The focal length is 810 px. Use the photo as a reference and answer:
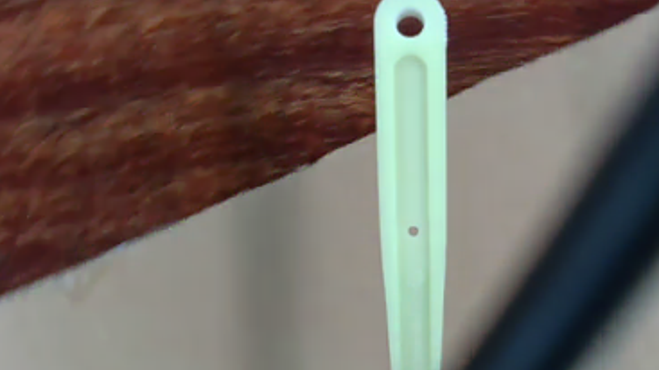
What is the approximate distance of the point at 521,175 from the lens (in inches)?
13.36

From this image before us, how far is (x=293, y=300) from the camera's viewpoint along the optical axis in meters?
0.348

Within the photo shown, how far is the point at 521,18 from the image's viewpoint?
0.344m

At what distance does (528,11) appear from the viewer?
1.128ft

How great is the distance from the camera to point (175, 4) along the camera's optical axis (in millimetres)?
361

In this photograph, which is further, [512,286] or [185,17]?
[185,17]

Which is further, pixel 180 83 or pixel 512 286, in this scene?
pixel 180 83

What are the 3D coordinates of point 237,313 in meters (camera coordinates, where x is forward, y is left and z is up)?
(0.351, 0.039, -0.055)

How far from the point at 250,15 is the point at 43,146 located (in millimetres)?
105

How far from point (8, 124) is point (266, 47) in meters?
0.115

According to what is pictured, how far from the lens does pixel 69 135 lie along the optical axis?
0.364 m

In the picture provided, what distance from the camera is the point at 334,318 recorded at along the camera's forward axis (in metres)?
0.346

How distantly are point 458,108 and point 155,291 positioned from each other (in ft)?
0.495

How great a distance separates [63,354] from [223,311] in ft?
0.228

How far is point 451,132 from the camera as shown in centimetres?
34.3

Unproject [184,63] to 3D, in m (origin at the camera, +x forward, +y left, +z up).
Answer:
(0.359, 0.062, 0.052)

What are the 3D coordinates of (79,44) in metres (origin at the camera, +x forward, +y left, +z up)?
(0.365, 0.106, 0.060)

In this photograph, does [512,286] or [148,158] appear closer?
[512,286]

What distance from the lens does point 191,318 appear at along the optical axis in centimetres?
35.3

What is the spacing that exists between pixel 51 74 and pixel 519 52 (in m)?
0.201

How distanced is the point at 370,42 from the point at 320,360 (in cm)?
13.8
